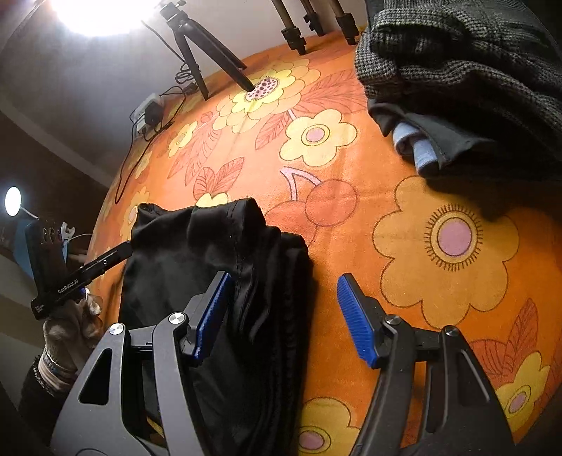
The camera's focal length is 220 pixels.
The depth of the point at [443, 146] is 0.09 m.
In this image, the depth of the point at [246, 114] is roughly 0.25 m.
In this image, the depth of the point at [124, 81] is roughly 0.44 m.
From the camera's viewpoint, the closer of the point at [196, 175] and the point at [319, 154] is the point at [319, 154].
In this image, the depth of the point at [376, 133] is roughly 0.15 m.
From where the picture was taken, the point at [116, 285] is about 0.26 m away.
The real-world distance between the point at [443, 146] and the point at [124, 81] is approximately 0.79 m.
